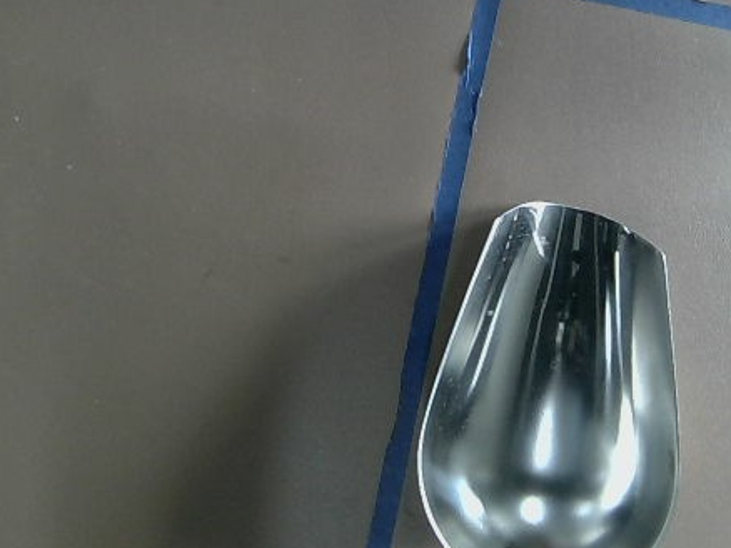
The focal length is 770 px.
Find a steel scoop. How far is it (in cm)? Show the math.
Location: (551, 418)
Edge pixels: (428, 400), (676, 400)
Apparent size = 676 − 428 = 248 px
Physical size ≈ 9.9 cm
Depth = focal length × physical size ÷ apparent size = 770 × 9.9 ÷ 248 = 30.7 cm
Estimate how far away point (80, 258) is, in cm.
32.1
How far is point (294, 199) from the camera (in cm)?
32.3
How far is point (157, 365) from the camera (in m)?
0.322
